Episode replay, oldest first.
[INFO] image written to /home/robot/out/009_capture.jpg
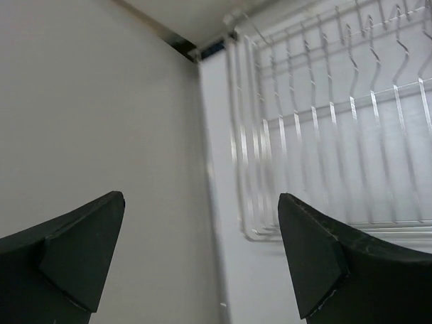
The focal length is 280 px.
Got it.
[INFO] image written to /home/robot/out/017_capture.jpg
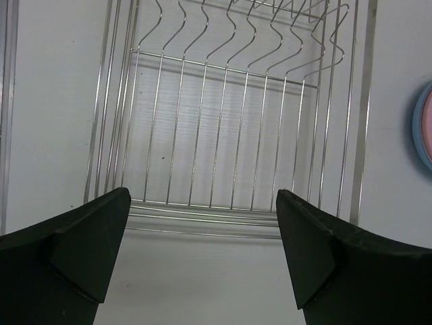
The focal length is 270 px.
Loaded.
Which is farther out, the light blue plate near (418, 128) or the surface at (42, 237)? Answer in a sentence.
It's the light blue plate near (418, 128).
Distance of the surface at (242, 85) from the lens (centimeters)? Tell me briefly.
40.1 centimetres or so.
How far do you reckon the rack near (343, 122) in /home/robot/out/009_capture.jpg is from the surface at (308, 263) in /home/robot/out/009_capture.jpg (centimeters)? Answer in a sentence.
It's about 42.1 centimetres.
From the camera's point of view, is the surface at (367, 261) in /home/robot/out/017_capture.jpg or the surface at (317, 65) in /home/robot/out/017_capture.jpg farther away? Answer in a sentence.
The surface at (317, 65) in /home/robot/out/017_capture.jpg is deeper.
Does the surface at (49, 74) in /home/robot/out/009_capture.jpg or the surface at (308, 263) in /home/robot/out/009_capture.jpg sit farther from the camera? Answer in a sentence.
The surface at (49, 74) in /home/robot/out/009_capture.jpg is deeper.
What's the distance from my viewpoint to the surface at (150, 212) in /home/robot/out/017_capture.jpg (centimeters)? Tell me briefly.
Depth: 37.1 centimetres.
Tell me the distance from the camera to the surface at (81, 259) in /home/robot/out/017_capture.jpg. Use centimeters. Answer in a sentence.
It's roughly 9.8 centimetres from the lens.
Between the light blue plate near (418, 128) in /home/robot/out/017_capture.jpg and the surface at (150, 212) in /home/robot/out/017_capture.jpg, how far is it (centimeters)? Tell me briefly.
Roughly 45.6 centimetres in a straight line.
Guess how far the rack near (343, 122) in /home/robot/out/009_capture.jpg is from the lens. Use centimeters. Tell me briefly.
About 47.0 centimetres.
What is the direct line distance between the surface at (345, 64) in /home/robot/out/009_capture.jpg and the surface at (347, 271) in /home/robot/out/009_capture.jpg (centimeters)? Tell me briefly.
Roughly 48.6 centimetres in a straight line.
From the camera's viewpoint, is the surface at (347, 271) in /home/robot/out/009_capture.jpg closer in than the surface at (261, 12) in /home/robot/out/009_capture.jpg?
Yep
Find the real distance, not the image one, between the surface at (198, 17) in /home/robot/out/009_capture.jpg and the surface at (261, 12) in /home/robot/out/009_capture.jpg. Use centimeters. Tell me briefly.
Approximately 13.7 centimetres.
